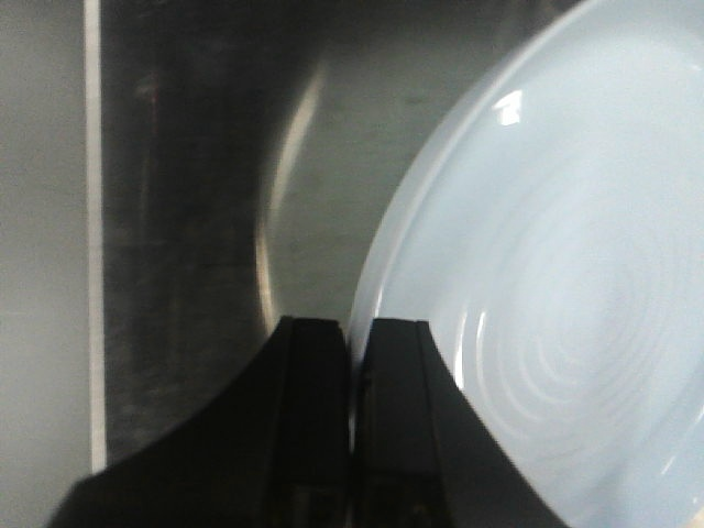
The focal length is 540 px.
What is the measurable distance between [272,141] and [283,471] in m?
0.16

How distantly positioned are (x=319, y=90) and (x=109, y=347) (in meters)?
0.13

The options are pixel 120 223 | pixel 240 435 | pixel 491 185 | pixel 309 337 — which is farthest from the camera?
pixel 120 223

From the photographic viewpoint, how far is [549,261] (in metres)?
0.15

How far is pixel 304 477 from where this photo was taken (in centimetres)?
6.9

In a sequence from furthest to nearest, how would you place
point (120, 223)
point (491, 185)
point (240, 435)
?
point (120, 223)
point (491, 185)
point (240, 435)

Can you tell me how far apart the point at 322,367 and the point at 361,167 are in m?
0.16

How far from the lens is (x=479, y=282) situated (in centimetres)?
13.9

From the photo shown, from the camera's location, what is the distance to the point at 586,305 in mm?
152

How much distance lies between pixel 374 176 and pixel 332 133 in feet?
0.09

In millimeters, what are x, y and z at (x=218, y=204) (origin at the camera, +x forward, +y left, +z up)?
(206, 45, 14)

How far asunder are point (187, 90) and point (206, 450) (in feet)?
0.52

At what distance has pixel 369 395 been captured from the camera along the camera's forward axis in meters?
0.08

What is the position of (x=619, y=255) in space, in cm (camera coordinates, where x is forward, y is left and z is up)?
(15.2, -7.8, -0.4)

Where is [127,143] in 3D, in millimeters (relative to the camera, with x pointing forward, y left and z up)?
(193, 75, 34)

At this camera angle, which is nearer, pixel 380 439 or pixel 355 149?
pixel 380 439

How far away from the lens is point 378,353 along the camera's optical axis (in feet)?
0.31

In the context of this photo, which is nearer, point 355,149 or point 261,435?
point 261,435

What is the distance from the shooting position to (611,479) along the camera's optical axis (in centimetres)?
16.3

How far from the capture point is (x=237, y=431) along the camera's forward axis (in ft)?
0.24

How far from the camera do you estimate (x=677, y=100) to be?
14.1 centimetres

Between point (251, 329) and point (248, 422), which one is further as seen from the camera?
point (251, 329)

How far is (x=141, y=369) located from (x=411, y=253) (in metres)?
0.12
